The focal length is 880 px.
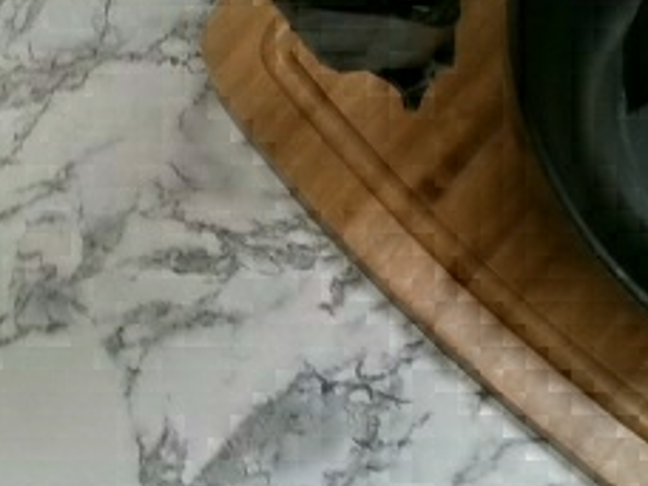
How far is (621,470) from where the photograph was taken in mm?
237

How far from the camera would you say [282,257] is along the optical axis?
26.6 centimetres

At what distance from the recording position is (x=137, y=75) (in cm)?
27.7

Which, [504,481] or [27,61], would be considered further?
[27,61]

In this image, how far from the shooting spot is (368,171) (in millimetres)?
251

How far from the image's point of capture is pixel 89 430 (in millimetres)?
259

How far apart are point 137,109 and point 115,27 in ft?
0.092

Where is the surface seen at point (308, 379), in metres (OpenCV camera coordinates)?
(-0.005, 0.040, 0.260)

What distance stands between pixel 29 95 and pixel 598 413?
0.637 feet

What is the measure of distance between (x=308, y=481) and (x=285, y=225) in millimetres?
76

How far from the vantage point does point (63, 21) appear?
28.0 cm

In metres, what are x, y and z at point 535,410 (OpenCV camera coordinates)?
(0.059, 0.046, 0.240)

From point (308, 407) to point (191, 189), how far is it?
2.96 inches

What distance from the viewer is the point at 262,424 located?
0.845 feet

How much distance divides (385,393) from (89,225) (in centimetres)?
10.2

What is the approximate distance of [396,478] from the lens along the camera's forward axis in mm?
254

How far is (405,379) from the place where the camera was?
0.850 ft

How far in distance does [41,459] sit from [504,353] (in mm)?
136

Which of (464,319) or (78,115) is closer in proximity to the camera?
(464,319)

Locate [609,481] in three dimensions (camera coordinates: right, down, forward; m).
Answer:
(0.078, 0.065, 0.237)
